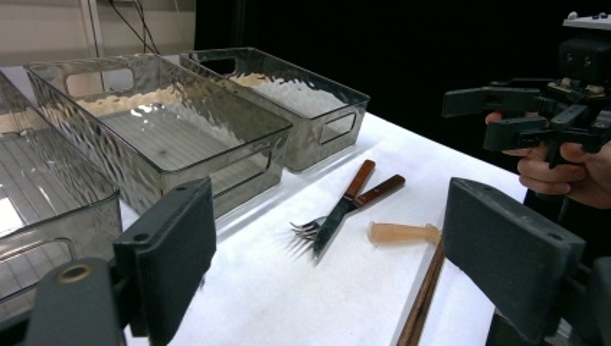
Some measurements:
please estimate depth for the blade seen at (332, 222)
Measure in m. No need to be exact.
0.32 m
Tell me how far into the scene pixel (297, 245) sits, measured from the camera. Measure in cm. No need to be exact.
30 cm
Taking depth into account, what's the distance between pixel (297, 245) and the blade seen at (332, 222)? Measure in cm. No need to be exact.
5 cm
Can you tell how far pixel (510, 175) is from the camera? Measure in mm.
519 mm
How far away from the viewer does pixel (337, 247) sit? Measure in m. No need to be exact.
0.30 m
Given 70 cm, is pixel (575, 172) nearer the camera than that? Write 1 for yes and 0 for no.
1
